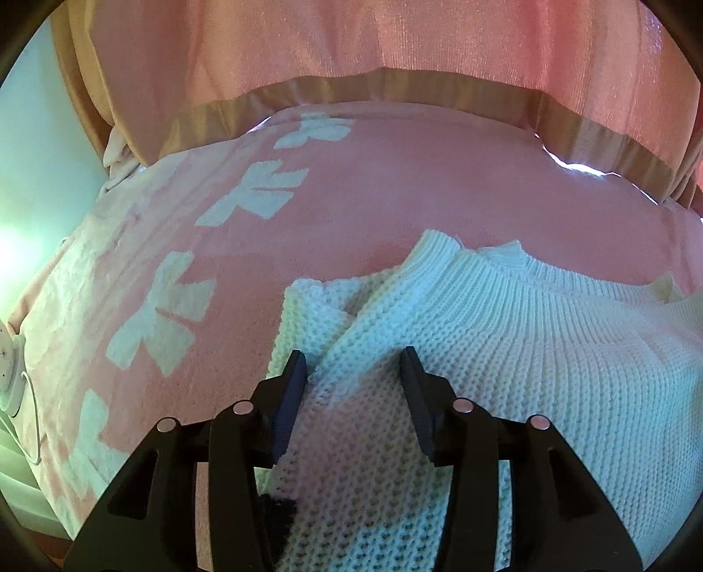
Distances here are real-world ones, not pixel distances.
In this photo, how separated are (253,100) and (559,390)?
0.428 metres

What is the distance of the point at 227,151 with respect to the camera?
31.3 centimetres

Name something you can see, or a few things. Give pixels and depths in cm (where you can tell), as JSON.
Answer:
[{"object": "pink blanket", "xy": [395, 185], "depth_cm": 22.8}, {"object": "white knit sweater", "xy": [505, 352], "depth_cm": 11.6}, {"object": "pink curtain", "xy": [351, 44]}, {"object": "white cable", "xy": [37, 424]}, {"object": "tan hem", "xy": [395, 89], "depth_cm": 29.2}]

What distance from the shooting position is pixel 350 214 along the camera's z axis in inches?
8.22

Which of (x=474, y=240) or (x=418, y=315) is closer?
(x=418, y=315)

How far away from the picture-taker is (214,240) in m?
0.207

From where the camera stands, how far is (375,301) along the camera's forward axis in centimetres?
13.1

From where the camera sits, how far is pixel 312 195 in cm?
23.0

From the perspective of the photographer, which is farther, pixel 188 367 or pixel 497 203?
pixel 497 203

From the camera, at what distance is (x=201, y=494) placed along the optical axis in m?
0.094

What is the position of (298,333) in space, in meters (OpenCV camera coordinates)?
(-0.024, 0.023, 0.125)

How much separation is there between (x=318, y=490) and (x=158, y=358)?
134mm

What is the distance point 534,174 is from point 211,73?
1.391ft

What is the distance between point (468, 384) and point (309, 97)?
0.373 meters

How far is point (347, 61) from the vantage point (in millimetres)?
258

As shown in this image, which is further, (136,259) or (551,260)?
(136,259)

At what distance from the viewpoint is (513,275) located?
14.7 centimetres

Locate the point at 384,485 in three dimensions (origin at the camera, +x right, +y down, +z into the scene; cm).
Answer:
(1.3, 7.5, 8.2)
